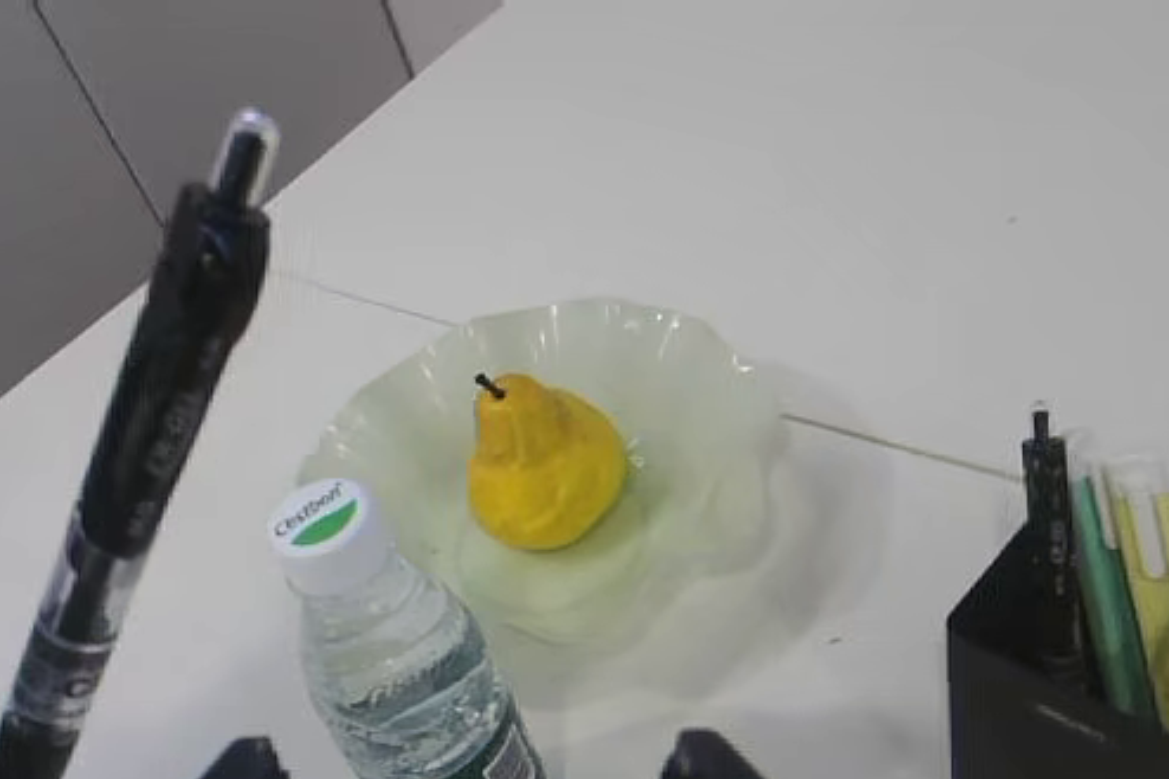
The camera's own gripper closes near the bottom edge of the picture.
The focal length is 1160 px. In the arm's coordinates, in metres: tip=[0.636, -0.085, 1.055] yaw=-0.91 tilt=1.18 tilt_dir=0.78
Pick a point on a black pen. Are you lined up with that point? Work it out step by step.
Black pen: at (1047, 484)
Where the gripper would land if lowered vertically: below the image
Error right in the image ≈ 0.127 m
Error up in the image ≈ 0.167 m
Image right, in the arm's axes = (cos(yaw), sin(yaw)) = (cos(-0.91), sin(-0.91)) = (0.614, -0.790)
Image up, in the arm's axes = (-sin(yaw), cos(yaw)) = (0.790, 0.614)
Move = error right · image right + error up · image up = 0.127 · (0.614, -0.790) + 0.167 · (0.790, 0.614) = (0.210, 0.002) m
New position = tip + move = (0.636, -0.085) + (0.210, 0.002) = (0.846, -0.083) m
Length of the move = √(0.210² + 0.002²) = 0.210 m
Lined up (within 0.02 m)? 0.210 ≥ 0.02, so no
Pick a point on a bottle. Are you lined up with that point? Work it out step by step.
Bottle: at (405, 685)
Where the gripper would land if lowered vertically: below the image
Error right in the image ≈ -0.063 m
Error up in the image ≈ 0.134 m
Image right, in the arm's axes = (cos(yaw), sin(yaw)) = (cos(-0.91), sin(-0.91)) = (0.614, -0.790)
Image up, in the arm's axes = (-sin(yaw), cos(yaw)) = (0.790, 0.614)
Move = error right · image right + error up · image up = -0.063 · (0.614, -0.790) + 0.134 · (0.790, 0.614) = (0.067, 0.132) m
New position = tip + move = (0.636, -0.085) + (0.067, 0.132) = (0.703, 0.047) m
Length of the move = √(0.067² + 0.132²) = 0.148 m
Lined up (within 0.02 m)? 0.148 ≥ 0.02, so no
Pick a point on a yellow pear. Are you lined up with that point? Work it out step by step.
Yellow pear: at (547, 472)
Where the gripper would land if lowered vertically: below the image
Error right in the image ≈ -0.028 m
Error up in the image ≈ 0.289 m
Image right, in the arm's axes = (cos(yaw), sin(yaw)) = (cos(-0.91), sin(-0.91)) = (0.614, -0.790)
Image up, in the arm's axes = (-sin(yaw), cos(yaw)) = (0.790, 0.614)
Move = error right · image right + error up · image up = -0.028 · (0.614, -0.790) + 0.289 · (0.790, 0.614) = (0.211, 0.200) m
New position = tip + move = (0.636, -0.085) + (0.211, 0.200) = (0.847, 0.115) m
Length of the move = √(0.211² + 0.200²) = 0.291 m
Lined up (within 0.02 m)? 0.291 ≥ 0.02, so no
